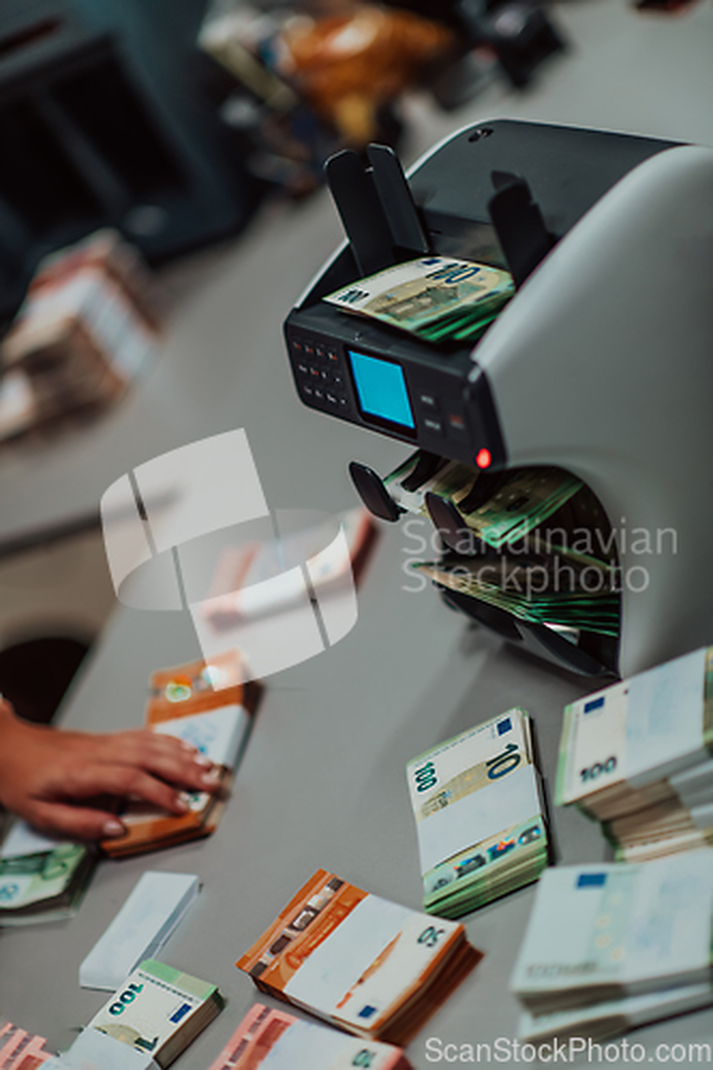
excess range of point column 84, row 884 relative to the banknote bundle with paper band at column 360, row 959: 23 cm
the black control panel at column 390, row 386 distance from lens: 102 cm
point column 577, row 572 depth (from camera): 114 cm
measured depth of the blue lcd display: 104 cm
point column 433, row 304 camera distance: 99 cm
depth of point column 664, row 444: 102 cm
